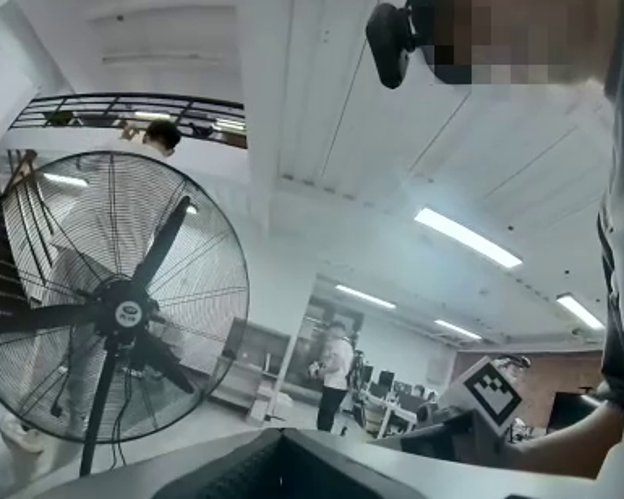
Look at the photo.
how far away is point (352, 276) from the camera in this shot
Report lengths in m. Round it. 4.48 m
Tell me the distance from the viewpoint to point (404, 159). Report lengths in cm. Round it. 214 cm
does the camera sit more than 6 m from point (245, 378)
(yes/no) No
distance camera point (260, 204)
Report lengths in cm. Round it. 298 cm
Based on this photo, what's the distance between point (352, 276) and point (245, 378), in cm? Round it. 260 cm
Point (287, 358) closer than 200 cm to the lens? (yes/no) No
